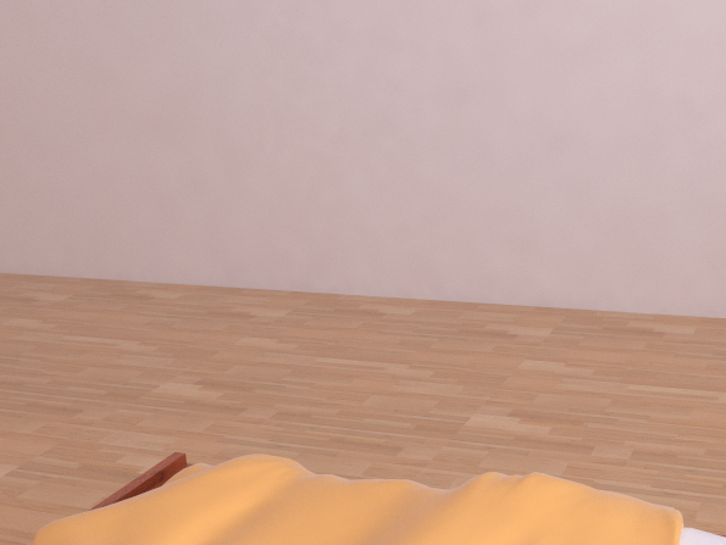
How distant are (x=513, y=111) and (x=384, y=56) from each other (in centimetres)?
42

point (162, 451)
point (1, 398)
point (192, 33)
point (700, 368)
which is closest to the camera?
point (162, 451)

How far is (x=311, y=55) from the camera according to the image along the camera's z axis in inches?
128

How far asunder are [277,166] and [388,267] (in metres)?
0.47

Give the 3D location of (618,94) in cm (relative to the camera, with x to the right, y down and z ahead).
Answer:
(69, -48, 287)

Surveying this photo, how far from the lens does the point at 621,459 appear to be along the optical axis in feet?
6.85

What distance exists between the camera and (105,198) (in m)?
3.72

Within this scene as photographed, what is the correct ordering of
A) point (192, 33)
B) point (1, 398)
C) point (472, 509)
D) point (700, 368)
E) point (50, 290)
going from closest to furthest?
point (472, 509) → point (700, 368) → point (1, 398) → point (192, 33) → point (50, 290)

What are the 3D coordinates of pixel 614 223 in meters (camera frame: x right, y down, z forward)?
(0.70, -0.14, 2.96)

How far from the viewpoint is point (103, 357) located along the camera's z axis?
296cm

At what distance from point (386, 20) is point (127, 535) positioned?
216cm

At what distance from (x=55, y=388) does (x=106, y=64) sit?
1.27 meters

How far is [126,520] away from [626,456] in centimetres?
114

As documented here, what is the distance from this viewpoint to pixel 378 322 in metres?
3.09

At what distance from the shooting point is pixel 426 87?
311 cm

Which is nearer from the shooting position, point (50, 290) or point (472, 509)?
point (472, 509)

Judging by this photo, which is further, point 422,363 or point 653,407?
point 422,363

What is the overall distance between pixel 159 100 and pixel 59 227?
0.64m

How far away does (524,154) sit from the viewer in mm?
3030

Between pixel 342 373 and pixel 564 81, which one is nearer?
pixel 342 373

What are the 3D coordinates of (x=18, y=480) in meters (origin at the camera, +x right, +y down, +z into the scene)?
(-0.68, 0.42, 2.22)

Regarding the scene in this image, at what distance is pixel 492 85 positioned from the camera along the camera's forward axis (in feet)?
9.91

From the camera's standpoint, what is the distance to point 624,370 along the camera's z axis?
2566mm
